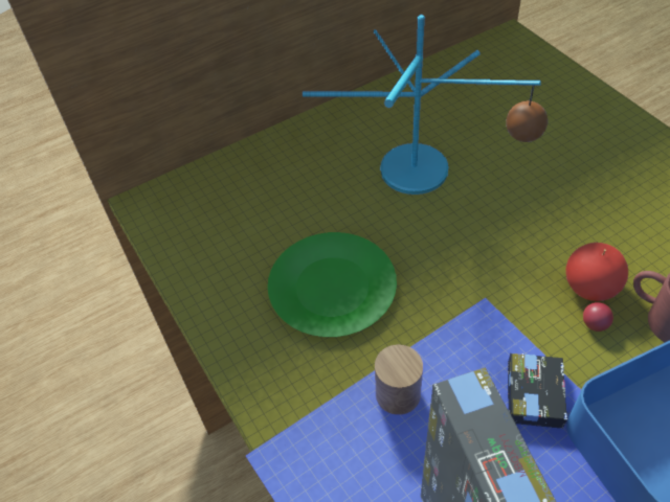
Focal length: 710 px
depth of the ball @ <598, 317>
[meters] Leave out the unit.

0.968

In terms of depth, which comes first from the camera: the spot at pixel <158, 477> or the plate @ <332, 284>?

plate @ <332, 284>

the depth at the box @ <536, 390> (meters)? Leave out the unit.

0.913

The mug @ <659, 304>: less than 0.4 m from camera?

no

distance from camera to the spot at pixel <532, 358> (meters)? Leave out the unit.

0.942

